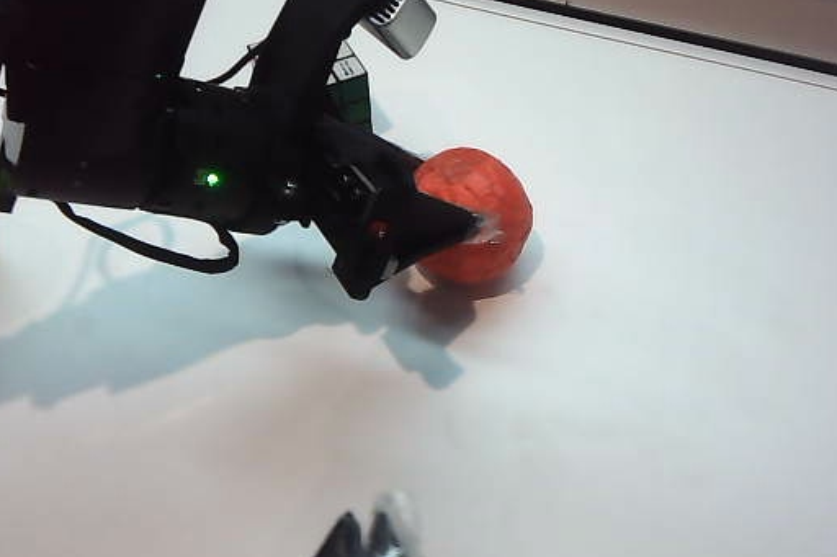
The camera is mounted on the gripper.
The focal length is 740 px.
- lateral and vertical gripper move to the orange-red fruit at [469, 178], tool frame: Right 1.9 centimeters, down 8.9 centimeters.
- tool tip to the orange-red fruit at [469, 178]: 28.8 centimeters.
